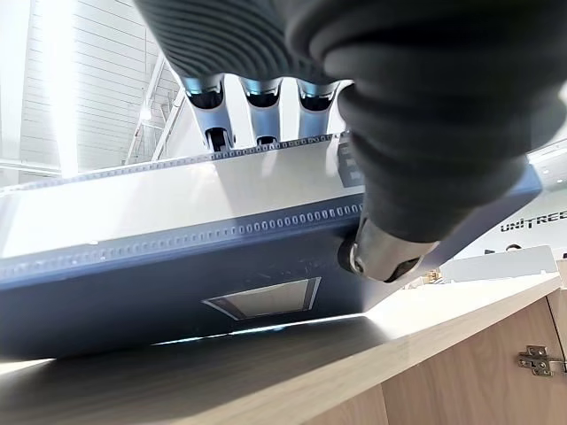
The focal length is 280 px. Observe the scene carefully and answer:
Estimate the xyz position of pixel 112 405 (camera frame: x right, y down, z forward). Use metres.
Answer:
(-0.062, 0.062, 0.097)

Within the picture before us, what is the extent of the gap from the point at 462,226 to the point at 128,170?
0.142 m

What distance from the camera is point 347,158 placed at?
11.6cm

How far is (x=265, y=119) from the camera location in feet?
0.441

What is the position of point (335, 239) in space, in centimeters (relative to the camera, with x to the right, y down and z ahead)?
(1.8, 0.5, 11.1)

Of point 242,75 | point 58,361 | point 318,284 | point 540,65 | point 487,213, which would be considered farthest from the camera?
point 58,361

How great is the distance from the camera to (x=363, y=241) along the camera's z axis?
3.63 inches

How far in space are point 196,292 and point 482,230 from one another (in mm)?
136

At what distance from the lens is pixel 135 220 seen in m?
0.107

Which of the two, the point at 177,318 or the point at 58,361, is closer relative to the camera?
the point at 177,318

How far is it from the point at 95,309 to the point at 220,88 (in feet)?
0.373

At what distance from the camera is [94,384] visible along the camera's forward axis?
4.91 inches

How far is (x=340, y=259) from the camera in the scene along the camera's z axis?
123 millimetres

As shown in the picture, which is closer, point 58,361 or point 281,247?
point 281,247

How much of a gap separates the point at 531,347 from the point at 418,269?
1.524ft

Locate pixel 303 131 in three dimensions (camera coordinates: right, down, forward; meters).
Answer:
(0.007, -0.052, 0.149)

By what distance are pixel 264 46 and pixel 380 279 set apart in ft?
0.274

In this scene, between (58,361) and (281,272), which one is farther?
(58,361)

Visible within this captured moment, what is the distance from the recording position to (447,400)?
0.524 meters

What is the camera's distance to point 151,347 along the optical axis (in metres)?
0.205

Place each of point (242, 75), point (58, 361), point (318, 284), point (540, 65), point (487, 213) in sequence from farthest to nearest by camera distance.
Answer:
point (58, 361) > point (318, 284) > point (487, 213) > point (242, 75) > point (540, 65)

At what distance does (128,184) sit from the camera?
115 mm

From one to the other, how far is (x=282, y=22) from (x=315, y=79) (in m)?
0.039
